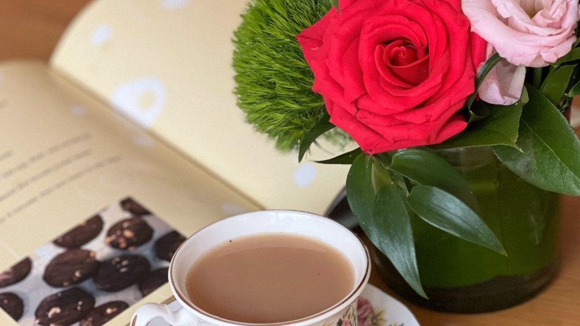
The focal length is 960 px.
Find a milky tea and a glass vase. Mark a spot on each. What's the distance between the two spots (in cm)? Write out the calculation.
Milky tea: pixel (269, 278), depth ≈ 48.2 cm
Glass vase: pixel (473, 262), depth ≈ 50.9 cm
Offset in the image plane ≈ 10.8 cm
Depth offset = 50.9 - 48.2 = 2.7 cm
Straight-line distance = √(offset in the image plane² + depth offset²) = √(10.8² + 2.7²) = 11.1 cm
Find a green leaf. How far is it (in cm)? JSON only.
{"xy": [396, 234], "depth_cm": 45.5}
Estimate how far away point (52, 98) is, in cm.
72.8
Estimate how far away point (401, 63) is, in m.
0.431
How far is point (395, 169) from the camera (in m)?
0.451
